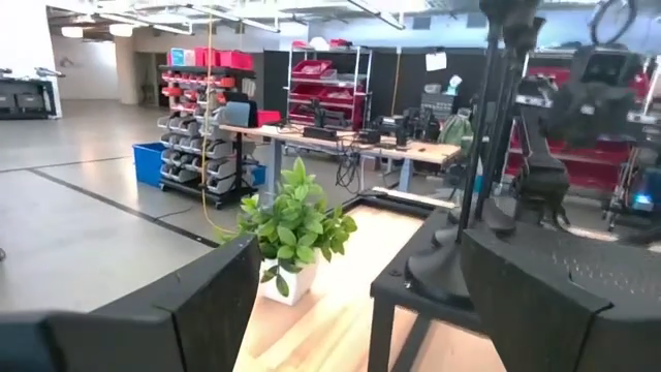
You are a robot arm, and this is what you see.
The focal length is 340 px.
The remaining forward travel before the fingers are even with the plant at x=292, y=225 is 23 centimetres.
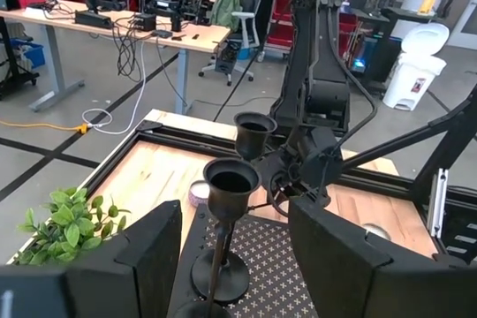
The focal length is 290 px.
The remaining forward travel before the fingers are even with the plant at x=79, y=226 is 20 centimetres.
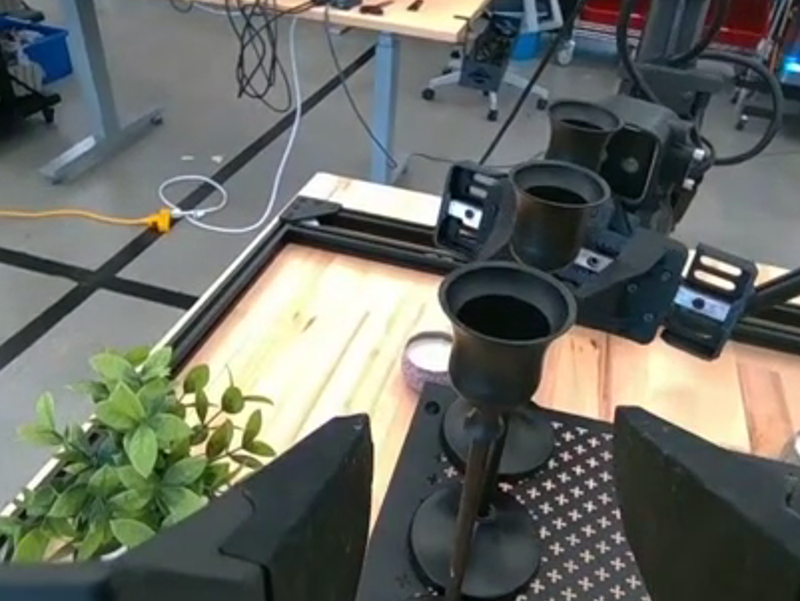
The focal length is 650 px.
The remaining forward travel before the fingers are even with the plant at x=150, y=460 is 19 centimetres.
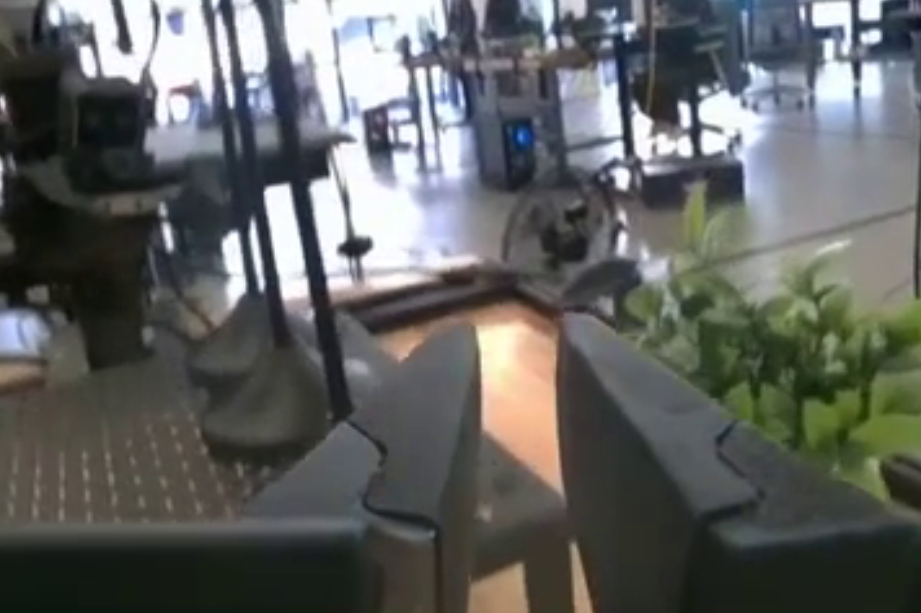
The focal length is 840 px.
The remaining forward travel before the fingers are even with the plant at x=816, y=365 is 21 centimetres.
